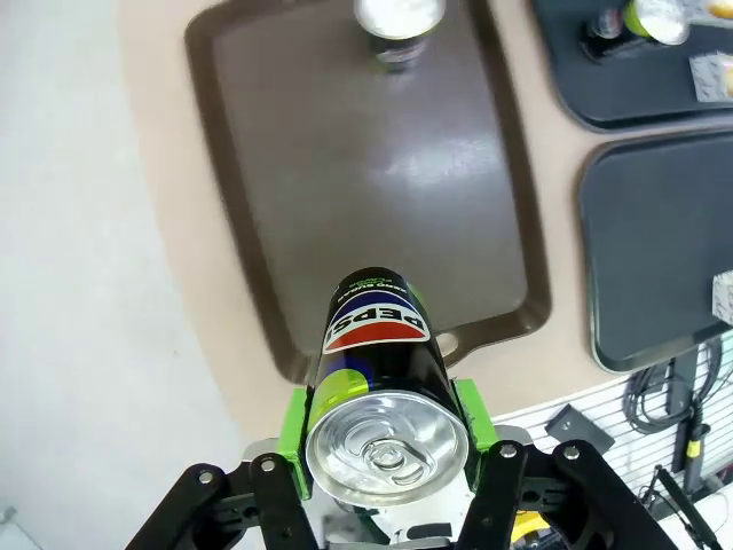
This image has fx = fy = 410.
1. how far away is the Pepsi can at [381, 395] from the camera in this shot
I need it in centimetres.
The image puts the Pepsi can at [381, 395] at a depth of 11 cm.
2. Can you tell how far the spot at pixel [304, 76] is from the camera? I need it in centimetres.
The spot at pixel [304, 76] sits 34 cm from the camera.
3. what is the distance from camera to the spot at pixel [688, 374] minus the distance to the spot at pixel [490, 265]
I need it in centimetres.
Along the optical axis, the spot at pixel [688, 374] is offset behind the spot at pixel [490, 265] by 20 cm.
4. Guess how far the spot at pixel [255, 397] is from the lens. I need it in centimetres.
From where the picture was taken, the spot at pixel [255, 397] is about 46 cm away.
